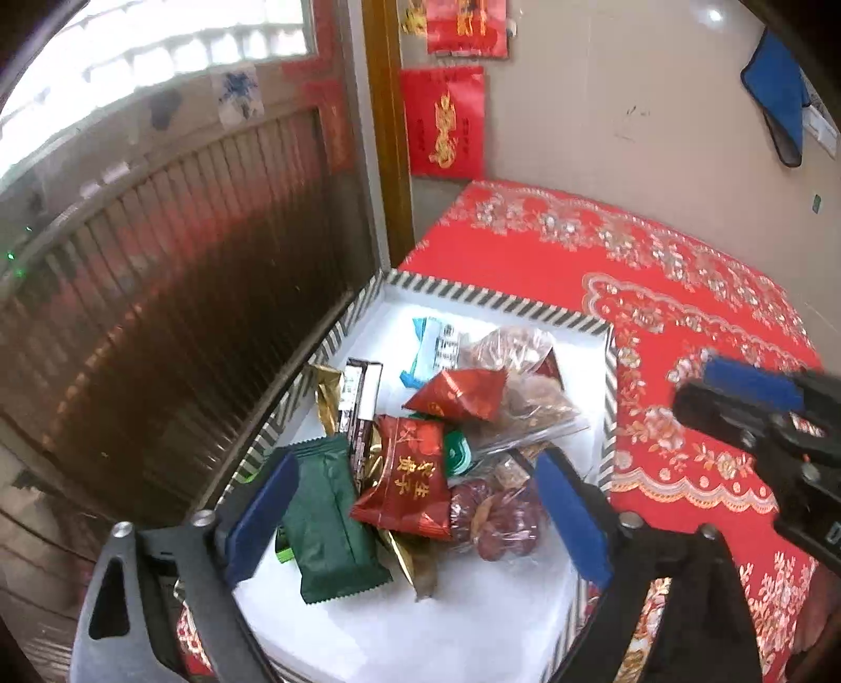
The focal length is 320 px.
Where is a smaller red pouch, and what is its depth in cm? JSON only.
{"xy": [457, 394], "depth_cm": 17.5}
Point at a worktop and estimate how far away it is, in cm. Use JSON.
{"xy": [525, 252], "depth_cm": 39.1}
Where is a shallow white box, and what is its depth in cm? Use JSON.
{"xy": [475, 310], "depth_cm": 29.5}
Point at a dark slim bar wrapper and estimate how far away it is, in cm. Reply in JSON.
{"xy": [360, 399], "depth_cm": 20.9}
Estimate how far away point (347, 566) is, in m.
0.146
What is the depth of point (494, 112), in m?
0.489
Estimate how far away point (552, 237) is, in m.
0.420
